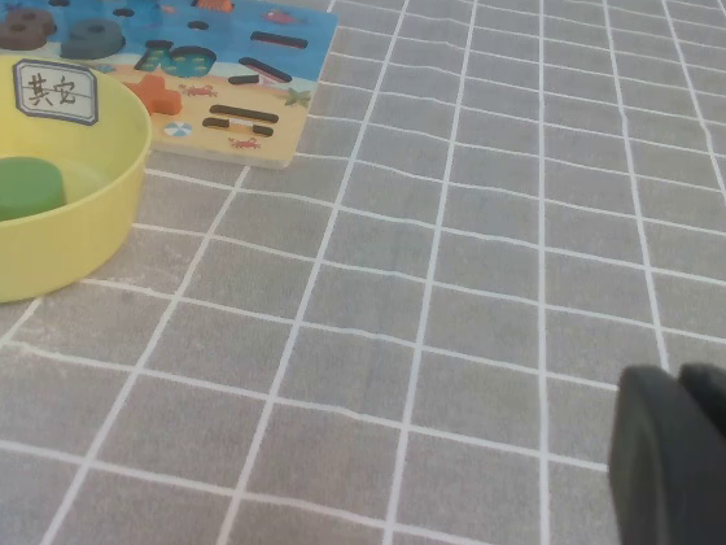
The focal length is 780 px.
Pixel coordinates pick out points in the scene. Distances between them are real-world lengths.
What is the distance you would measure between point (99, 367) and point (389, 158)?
18.2cm

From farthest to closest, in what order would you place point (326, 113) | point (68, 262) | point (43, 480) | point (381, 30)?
point (381, 30), point (326, 113), point (68, 262), point (43, 480)

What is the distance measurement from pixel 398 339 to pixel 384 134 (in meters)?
0.15

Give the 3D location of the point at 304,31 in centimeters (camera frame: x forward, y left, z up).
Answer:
(48.1, 3.6, 14.7)

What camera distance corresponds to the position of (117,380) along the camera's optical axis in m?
0.27

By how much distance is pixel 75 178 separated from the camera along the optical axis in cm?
34.8

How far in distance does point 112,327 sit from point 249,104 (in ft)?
0.54

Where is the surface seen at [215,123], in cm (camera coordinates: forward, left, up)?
(39.5, 7.4, 7.5)

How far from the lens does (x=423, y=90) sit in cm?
45.1

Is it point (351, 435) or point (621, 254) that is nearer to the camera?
point (351, 435)

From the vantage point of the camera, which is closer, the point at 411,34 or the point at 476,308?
the point at 476,308

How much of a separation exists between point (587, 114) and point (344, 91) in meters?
0.14

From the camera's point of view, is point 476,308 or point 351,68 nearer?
point 476,308

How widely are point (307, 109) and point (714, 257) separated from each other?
21.4cm

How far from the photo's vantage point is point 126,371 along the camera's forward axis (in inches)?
10.85

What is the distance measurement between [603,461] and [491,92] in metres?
0.26

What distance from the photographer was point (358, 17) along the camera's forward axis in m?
0.52

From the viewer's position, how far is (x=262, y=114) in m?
0.41

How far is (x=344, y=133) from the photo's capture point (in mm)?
407

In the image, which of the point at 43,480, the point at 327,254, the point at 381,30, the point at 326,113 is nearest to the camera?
the point at 43,480

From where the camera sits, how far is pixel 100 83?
1.101 ft

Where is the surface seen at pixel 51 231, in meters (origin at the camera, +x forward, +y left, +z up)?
(0.270, 0.106, 0.014)

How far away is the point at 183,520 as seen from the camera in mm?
235
